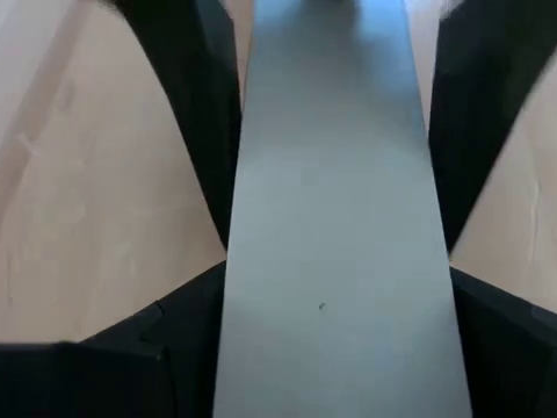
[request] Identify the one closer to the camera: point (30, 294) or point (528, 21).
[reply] point (528, 21)
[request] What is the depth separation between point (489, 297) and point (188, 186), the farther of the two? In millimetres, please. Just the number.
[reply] 80
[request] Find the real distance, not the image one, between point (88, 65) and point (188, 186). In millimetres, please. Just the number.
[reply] 87
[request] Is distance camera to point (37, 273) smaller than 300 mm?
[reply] yes
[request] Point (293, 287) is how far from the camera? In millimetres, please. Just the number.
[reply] 83
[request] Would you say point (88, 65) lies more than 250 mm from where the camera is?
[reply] no
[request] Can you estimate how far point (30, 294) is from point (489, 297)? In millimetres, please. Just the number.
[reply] 148
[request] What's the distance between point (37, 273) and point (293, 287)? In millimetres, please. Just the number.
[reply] 110
